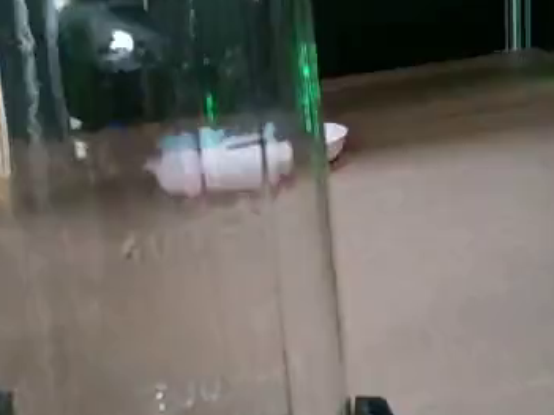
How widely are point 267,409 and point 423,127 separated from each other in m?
0.561

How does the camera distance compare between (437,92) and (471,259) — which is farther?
(437,92)

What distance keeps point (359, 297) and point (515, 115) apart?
1.444 feet

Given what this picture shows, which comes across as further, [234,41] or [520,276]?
[520,276]

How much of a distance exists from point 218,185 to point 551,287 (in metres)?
0.203

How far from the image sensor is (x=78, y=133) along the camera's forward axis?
0.099 meters

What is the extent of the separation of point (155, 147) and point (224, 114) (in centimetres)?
1.4

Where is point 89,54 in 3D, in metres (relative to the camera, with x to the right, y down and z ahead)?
(-0.030, -0.025, 0.095)

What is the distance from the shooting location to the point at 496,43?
135.8 cm

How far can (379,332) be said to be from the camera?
0.244m

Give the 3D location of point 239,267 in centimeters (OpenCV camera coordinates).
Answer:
(-0.7, 1.1, 11.6)

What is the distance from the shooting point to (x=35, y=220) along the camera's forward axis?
0.333ft

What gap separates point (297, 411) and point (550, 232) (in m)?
0.243

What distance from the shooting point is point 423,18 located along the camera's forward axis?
1.303 meters

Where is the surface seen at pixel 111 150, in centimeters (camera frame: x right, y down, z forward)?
(-2.8, -1.0, 10.1)

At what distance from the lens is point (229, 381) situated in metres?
0.115

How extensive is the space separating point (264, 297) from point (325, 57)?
1211 millimetres

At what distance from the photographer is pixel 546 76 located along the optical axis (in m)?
0.901

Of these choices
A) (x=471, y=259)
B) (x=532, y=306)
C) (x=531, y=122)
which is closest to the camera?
(x=532, y=306)

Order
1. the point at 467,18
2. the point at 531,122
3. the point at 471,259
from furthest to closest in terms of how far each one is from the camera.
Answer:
the point at 467,18 → the point at 531,122 → the point at 471,259

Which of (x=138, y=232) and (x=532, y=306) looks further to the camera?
(x=532, y=306)

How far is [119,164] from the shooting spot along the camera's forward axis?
0.102m

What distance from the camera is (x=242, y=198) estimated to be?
0.113 metres
